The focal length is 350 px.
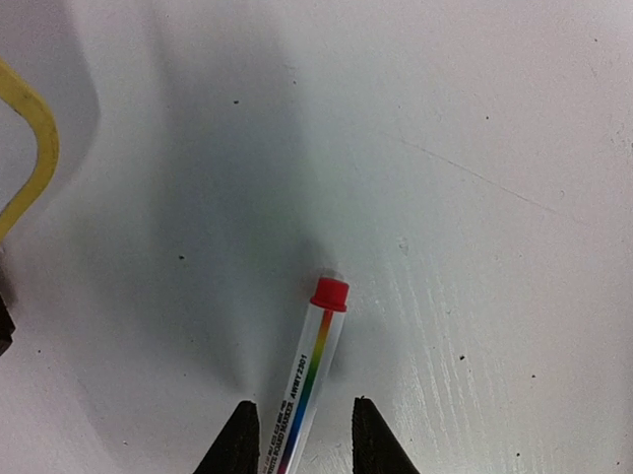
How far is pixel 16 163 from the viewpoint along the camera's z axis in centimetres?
9.2

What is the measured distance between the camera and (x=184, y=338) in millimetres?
99

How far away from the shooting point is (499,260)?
0.108 metres

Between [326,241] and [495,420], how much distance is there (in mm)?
95

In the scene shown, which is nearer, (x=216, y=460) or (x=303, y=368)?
(x=216, y=460)

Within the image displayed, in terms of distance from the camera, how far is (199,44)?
0.099 meters

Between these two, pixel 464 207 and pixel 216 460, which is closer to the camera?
pixel 216 460

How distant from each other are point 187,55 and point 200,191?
0.046 meters

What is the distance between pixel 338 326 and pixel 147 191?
70 millimetres

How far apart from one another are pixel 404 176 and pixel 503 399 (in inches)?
3.55

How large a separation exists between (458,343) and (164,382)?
9.7 cm

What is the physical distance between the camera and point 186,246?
0.099 metres

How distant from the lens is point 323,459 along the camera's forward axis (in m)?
0.103

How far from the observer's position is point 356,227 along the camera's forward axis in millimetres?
103

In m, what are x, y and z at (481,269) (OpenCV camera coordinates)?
(0.054, 0.011, 0.107)

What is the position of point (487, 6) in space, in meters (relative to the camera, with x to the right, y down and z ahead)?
(0.069, -0.092, 0.108)

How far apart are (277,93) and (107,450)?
13.8cm

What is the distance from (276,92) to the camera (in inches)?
3.97

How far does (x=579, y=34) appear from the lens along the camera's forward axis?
113 mm

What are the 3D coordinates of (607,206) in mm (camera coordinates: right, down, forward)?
(123, -13, 113)
